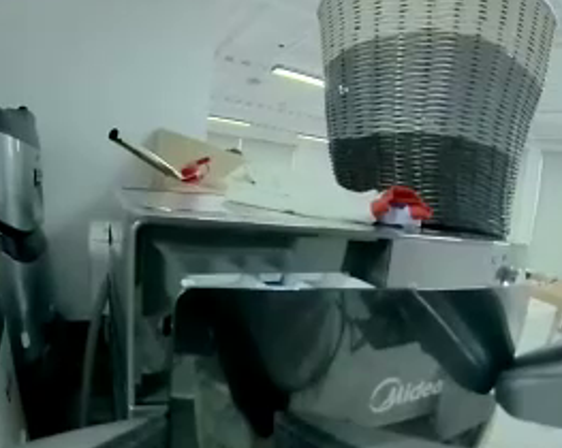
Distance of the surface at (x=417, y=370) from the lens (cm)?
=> 13.5 cm
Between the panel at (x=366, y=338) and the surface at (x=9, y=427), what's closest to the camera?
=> the panel at (x=366, y=338)
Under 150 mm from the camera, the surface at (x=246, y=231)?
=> no
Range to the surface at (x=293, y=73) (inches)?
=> 159.6 in
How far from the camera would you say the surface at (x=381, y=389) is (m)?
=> 0.126 m
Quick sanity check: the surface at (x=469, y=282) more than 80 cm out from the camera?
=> no
